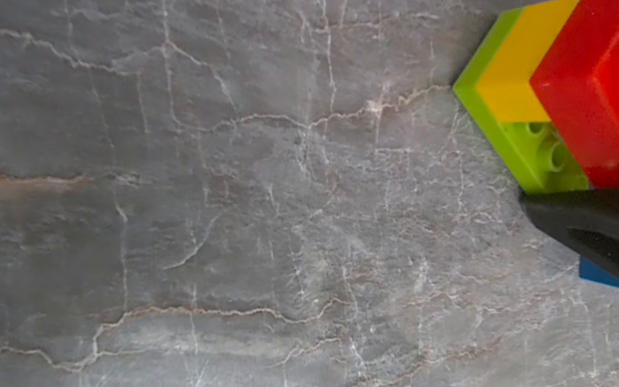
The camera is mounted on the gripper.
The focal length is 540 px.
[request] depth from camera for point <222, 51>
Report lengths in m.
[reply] 0.139
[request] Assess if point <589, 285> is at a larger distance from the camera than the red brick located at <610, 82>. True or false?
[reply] true
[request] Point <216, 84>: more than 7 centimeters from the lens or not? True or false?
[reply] true
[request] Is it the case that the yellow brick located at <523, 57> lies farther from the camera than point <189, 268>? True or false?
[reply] true
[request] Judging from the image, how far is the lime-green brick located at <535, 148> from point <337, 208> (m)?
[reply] 0.071
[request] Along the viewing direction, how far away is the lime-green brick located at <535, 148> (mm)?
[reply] 181
